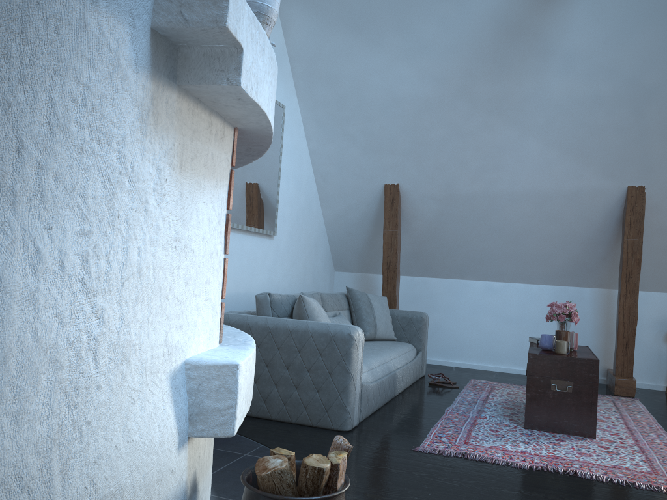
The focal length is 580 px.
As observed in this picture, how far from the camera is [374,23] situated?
492 centimetres

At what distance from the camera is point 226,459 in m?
2.76

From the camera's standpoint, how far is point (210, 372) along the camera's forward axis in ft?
5.17

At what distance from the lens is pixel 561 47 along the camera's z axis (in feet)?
15.1

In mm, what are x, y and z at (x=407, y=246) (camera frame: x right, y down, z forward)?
(803, -39, 6273)

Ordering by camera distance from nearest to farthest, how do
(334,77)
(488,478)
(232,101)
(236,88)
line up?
(236,88) → (232,101) → (488,478) → (334,77)

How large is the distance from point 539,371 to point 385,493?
1711mm

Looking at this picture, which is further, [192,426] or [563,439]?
[563,439]

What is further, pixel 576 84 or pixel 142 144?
pixel 576 84

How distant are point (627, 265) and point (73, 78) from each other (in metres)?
5.13

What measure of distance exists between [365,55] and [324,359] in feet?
9.62

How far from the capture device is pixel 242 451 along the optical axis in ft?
9.53

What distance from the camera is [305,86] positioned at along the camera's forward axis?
5473 millimetres

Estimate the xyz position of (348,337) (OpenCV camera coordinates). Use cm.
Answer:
(9, 51, 339)

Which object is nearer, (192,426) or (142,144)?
(142,144)

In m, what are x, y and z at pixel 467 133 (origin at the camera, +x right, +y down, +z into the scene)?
(1.22, -1.06, 5.27)

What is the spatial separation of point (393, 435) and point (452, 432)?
0.39 meters

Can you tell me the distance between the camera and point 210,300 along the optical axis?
1.76 meters

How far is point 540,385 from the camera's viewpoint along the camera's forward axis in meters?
3.72

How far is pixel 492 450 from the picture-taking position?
125 inches

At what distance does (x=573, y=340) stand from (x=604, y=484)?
55.6 inches

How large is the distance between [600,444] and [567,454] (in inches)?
15.1

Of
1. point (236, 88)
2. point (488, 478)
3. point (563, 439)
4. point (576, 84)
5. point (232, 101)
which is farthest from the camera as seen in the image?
point (576, 84)
